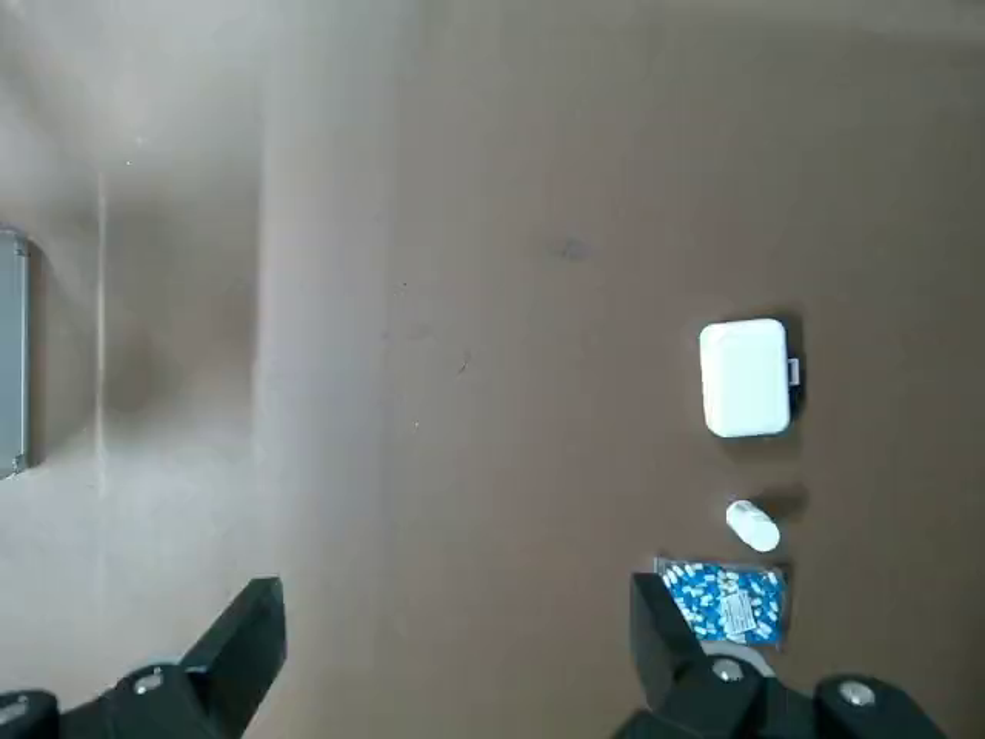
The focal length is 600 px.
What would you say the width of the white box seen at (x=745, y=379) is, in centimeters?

7.7 cm

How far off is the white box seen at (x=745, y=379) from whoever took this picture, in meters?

0.549 m

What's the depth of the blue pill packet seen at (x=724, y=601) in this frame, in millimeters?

600 mm

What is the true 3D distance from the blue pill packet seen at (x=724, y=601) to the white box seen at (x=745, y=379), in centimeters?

23.1 cm

